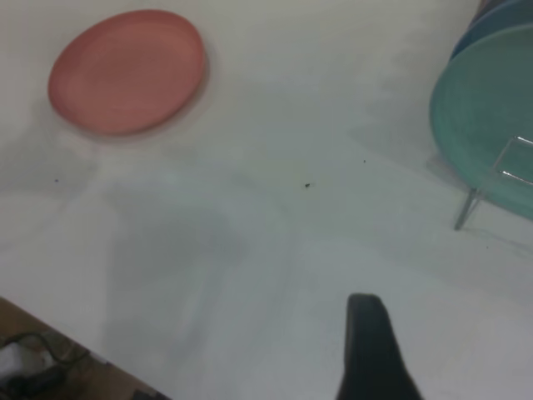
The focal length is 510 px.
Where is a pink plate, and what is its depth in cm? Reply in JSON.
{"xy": [130, 71], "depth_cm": 64.2}
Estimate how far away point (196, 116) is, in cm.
59.6
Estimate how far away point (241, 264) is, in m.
0.490
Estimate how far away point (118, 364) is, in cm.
46.2
